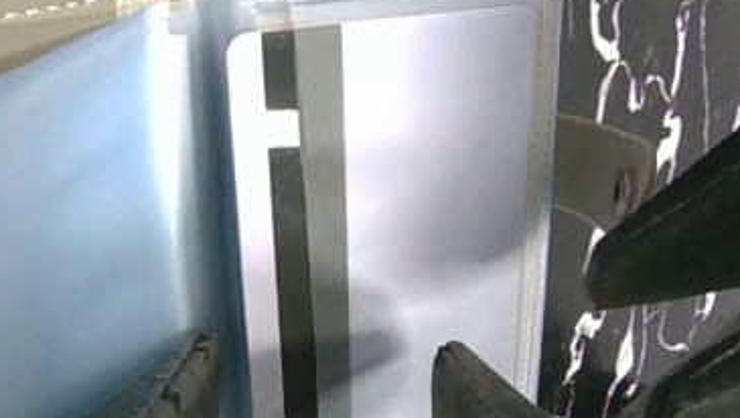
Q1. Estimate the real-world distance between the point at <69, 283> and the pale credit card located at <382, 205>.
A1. It comes to 5.4 cm.

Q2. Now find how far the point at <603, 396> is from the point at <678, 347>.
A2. About 6.7 cm apart.

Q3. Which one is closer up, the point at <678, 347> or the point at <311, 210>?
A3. The point at <311, 210>, I think.

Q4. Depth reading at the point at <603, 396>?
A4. The depth is 30.6 cm.

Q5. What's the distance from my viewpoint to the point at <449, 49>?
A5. Looks like 14.5 cm.

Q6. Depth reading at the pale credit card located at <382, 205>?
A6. It's about 14.7 cm away.

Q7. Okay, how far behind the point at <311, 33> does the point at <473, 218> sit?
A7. 2.8 cm more distance.

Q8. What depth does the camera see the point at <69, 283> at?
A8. That's 11.5 cm.

